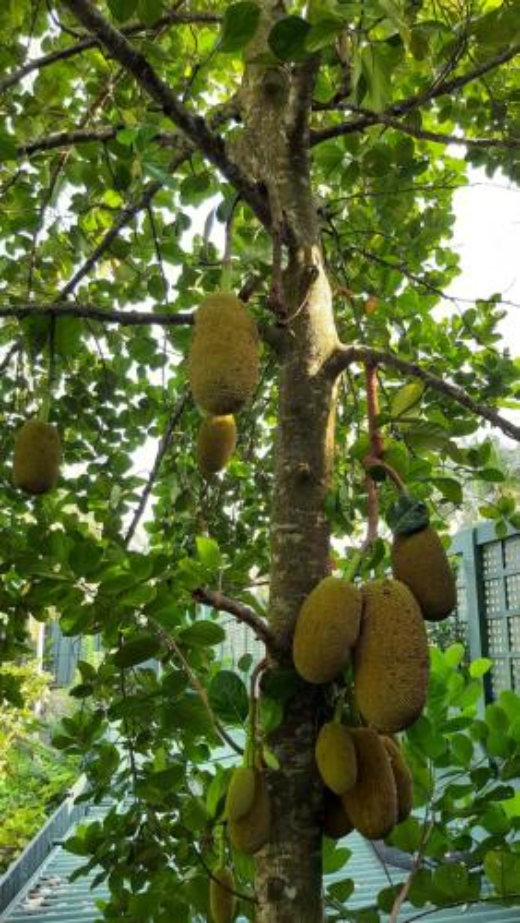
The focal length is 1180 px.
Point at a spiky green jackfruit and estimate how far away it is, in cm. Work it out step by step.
Location: (391, 658)
Edge pixels: (390, 580), (391, 731)
Size in pixels = √((391 − 390)² + (731 − 580)²) = 151 px
Real size ≈ 41.0 cm
Depth = focal length × real size / size in pixels = 1180 × 41.0 / 151 = 320.4 cm
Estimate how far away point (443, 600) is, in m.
3.400
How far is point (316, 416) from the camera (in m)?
3.672
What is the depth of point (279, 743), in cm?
332.4
